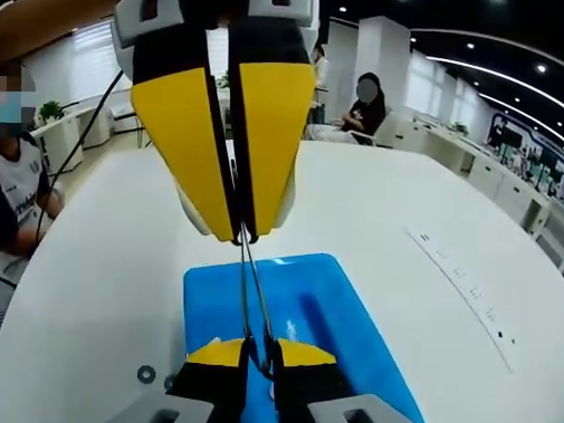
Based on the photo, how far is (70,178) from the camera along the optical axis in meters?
2.008

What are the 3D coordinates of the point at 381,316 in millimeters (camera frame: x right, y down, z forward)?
(100, 100, 202)

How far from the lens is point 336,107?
12.812 ft

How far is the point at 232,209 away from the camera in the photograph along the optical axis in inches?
2.37

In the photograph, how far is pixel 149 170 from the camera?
1.422 ft

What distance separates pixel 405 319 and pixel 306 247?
0.144 meters

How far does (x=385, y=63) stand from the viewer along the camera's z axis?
3.281m

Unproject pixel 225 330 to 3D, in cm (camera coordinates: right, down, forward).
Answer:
(-4.5, 9.7, 17.0)

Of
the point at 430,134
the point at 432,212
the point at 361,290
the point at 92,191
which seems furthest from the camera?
the point at 430,134

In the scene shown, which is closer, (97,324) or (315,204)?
(97,324)

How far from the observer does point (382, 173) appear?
548 mm

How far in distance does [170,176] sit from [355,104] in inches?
84.53

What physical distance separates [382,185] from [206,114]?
0.486m

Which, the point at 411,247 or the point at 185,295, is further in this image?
the point at 411,247

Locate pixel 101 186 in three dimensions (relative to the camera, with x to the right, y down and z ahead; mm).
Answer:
(-349, -58, 361)

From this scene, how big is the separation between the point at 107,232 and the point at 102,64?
4569mm

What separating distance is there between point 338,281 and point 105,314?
0.699 ft

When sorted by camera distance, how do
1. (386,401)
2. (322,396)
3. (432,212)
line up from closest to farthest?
1. (322,396)
2. (386,401)
3. (432,212)

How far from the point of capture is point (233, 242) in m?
0.061

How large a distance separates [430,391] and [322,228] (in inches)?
9.53

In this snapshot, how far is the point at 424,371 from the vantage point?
0.147 metres

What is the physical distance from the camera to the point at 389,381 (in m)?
0.106
